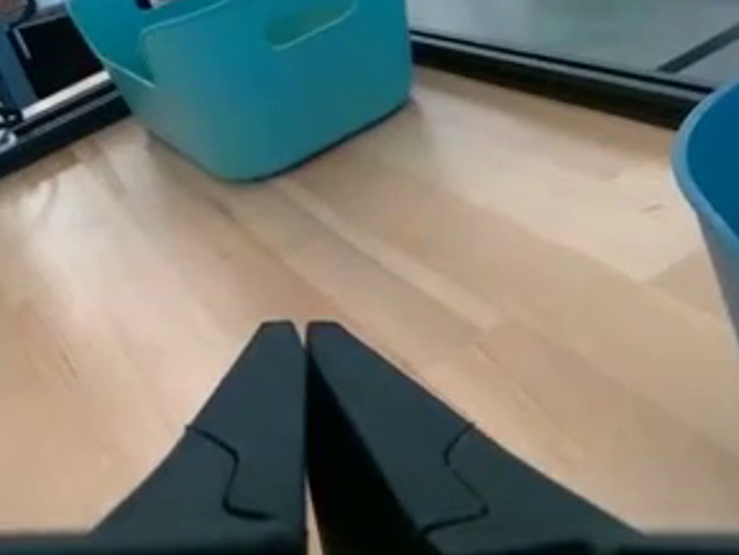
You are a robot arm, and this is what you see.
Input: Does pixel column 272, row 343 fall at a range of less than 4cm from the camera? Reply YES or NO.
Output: NO
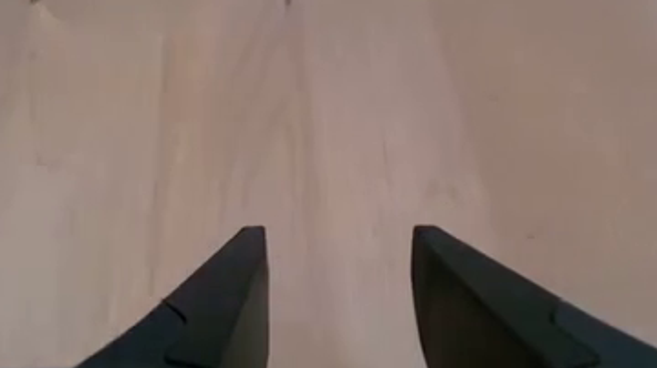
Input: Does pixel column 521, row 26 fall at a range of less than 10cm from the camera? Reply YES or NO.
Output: NO
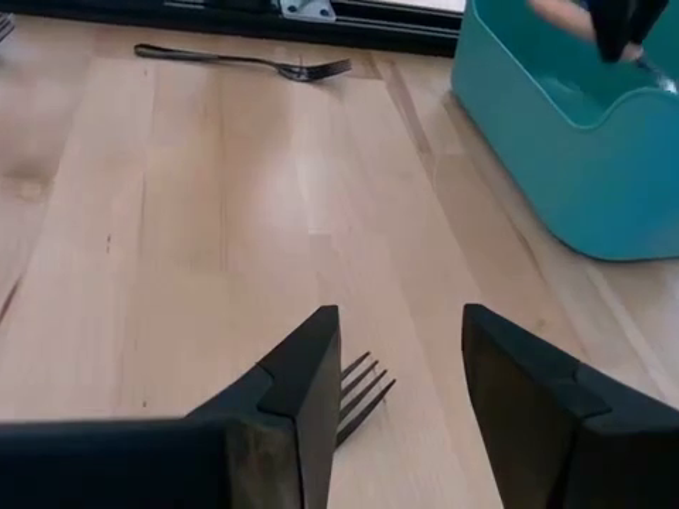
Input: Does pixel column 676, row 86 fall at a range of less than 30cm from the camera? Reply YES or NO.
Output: NO
